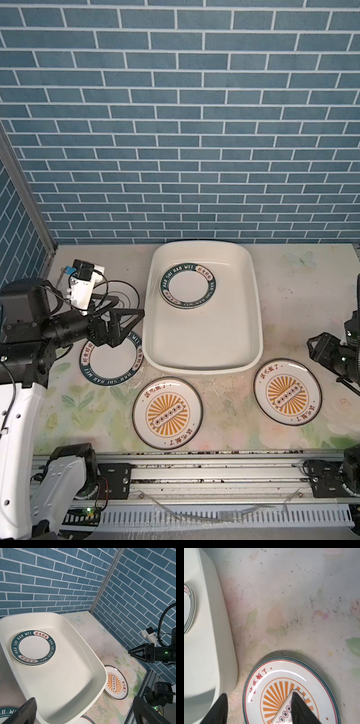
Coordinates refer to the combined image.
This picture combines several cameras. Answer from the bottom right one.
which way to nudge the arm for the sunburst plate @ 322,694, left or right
Right
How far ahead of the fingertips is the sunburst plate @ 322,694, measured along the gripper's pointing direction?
Approximately 7.2 centimetres
